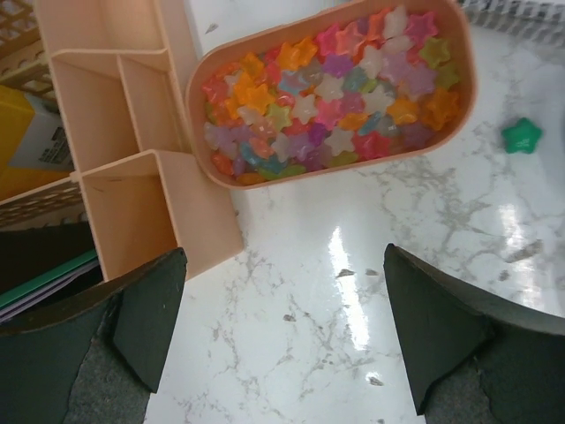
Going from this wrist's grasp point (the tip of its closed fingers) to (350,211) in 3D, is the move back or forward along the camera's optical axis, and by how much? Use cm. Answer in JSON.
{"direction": "forward", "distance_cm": 12.0}

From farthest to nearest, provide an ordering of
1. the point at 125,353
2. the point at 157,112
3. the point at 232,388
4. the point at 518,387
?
the point at 232,388, the point at 157,112, the point at 125,353, the point at 518,387

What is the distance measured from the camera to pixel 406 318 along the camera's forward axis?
0.399 ft

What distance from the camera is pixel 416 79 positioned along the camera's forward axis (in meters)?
0.230

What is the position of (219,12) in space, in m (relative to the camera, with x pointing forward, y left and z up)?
(0.282, 0.056, 0.165)

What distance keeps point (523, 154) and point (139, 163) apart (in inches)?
10.23

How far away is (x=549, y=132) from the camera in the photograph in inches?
8.96

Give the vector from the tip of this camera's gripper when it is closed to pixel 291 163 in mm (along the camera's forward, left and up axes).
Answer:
(107, -5, 55)

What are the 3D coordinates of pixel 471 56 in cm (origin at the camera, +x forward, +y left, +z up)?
(19.8, -10.6, 9.1)

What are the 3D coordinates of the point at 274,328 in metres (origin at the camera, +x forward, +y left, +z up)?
(0.296, 0.011, -0.098)

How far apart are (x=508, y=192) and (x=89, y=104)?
0.300 metres

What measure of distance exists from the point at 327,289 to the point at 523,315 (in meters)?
0.207

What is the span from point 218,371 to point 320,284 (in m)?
0.130

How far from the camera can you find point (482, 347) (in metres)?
0.075

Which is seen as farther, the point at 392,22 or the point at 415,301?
the point at 392,22

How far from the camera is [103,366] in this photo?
8.4 cm

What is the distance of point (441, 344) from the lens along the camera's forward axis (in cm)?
9.5

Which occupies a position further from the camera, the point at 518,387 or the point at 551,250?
the point at 551,250

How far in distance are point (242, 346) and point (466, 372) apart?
0.830 ft

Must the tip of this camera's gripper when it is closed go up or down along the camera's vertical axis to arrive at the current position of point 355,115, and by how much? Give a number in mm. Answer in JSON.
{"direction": "up", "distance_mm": 87}

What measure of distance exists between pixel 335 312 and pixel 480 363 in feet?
0.689

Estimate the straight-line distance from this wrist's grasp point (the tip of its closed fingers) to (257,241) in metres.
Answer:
0.146

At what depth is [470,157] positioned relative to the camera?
0.795 feet

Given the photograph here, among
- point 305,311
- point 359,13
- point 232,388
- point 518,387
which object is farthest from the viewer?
point 232,388

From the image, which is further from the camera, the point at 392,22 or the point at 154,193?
the point at 154,193

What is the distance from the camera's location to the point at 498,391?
2.74 inches

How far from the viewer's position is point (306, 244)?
0.281m
